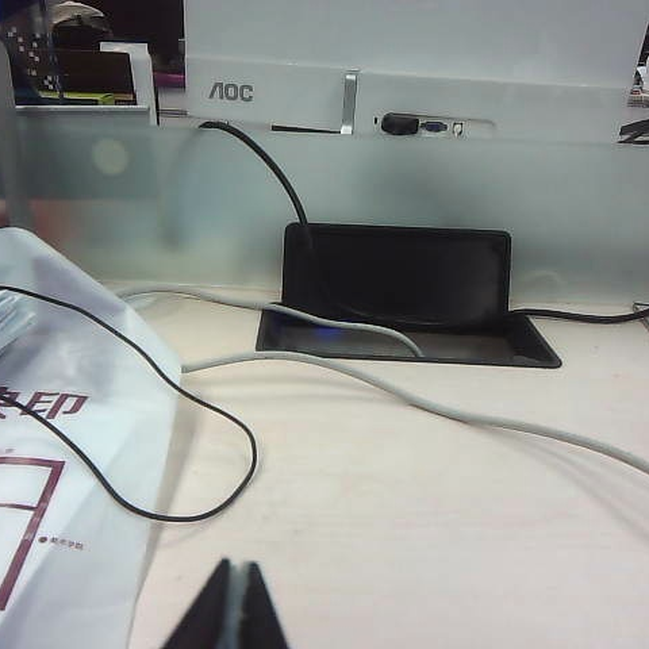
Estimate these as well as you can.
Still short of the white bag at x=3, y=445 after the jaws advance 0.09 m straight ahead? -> yes
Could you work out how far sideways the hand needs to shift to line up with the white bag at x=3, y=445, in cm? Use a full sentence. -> The lateral move that lines the hand up with the white bag at x=3, y=445 is 16 cm left.
